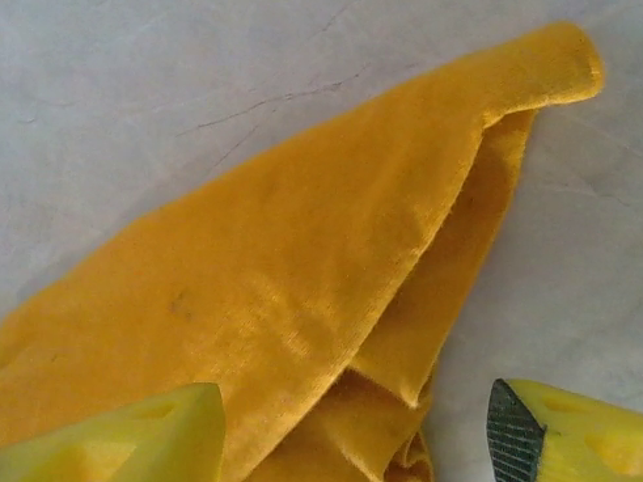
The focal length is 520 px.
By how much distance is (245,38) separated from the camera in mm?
132

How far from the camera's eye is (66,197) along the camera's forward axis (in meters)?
0.184

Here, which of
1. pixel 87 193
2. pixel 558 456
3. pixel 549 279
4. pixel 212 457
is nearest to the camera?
pixel 558 456

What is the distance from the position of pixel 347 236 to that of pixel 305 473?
0.070 metres

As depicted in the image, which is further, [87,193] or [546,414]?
[87,193]

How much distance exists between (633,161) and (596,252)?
2.0 centimetres

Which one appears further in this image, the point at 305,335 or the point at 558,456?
the point at 305,335

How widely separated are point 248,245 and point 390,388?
49 millimetres

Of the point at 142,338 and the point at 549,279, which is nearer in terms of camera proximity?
the point at 549,279

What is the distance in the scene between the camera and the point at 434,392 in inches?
5.28

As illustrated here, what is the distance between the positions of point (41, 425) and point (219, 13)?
159 millimetres

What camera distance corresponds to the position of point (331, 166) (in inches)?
4.53

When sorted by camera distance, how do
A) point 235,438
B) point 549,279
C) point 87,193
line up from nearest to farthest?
point 549,279 → point 235,438 → point 87,193

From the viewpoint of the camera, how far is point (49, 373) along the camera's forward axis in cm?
18.8

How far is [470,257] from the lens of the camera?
0.367 ft

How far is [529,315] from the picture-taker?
0.116 m

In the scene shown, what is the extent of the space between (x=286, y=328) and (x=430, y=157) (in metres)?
0.055

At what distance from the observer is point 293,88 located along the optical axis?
12.9 centimetres

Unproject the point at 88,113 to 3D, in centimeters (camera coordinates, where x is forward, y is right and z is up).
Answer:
(16.8, -7.5, 4.1)

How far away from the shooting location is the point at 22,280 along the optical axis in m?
0.212

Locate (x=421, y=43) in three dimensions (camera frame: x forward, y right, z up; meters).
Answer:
(0.111, 0.022, 0.044)

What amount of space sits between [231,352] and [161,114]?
0.237 ft

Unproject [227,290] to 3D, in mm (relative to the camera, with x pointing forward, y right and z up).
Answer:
(136, -24, -13)
